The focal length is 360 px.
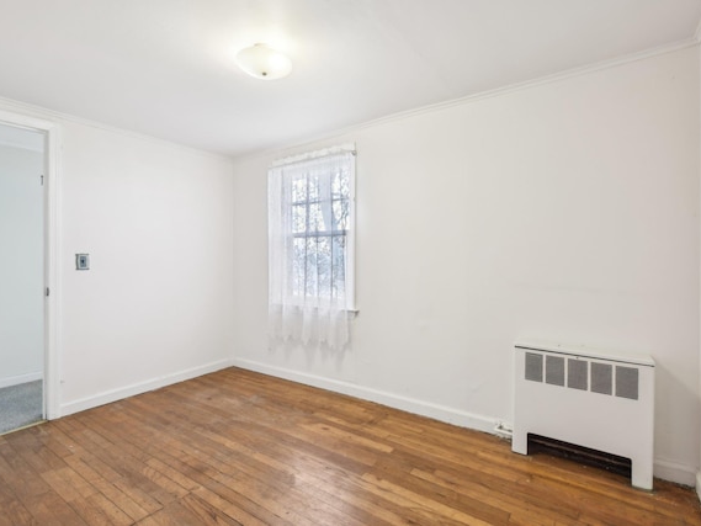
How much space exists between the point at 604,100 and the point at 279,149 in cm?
281

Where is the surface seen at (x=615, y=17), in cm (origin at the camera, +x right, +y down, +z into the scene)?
(128, -118, 169)

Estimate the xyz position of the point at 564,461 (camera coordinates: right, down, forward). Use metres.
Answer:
(1.29, 1.19, 2.12)

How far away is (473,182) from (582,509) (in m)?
1.98

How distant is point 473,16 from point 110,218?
3192mm

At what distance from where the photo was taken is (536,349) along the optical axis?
2152mm

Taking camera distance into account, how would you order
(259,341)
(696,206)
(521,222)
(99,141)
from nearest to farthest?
(696,206), (521,222), (99,141), (259,341)

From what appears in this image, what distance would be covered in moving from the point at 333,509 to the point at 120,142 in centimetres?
337

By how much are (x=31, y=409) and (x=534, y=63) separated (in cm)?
456

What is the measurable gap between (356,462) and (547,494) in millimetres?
1040

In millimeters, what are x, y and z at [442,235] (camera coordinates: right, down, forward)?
(704, -206, 2703)

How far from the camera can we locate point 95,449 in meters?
2.38

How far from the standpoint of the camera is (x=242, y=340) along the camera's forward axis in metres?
4.15

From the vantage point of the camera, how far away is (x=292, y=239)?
3.57m

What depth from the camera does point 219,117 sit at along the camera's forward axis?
296 cm

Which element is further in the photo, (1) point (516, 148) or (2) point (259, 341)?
(2) point (259, 341)

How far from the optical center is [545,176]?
2.29 m

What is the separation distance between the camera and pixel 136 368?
3384mm

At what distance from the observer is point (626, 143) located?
2029 millimetres

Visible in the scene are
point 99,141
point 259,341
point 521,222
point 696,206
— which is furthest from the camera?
point 259,341

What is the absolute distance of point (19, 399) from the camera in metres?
3.29

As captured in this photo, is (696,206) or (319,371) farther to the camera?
(319,371)

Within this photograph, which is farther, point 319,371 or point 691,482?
point 319,371
